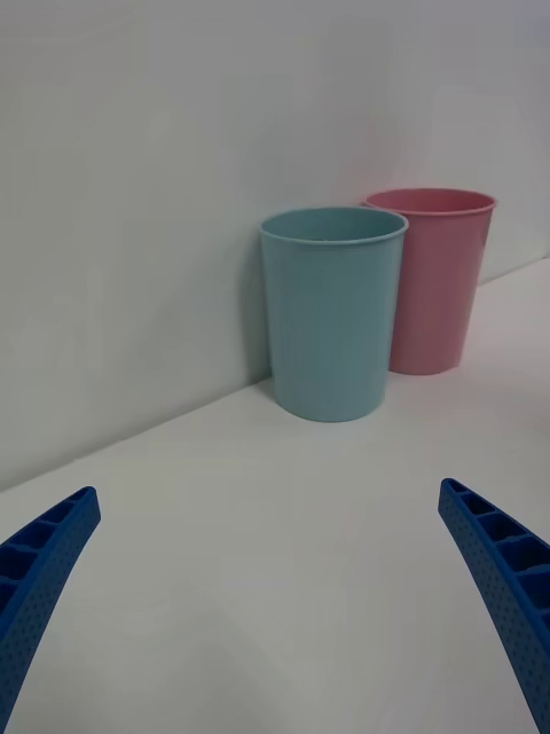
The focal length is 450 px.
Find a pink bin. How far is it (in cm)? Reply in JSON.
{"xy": [435, 280], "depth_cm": 55.7}
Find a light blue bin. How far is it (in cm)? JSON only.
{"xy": [331, 313], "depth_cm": 47.9}
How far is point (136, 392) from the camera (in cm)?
54.0
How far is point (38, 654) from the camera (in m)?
0.34
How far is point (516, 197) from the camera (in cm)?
83.2
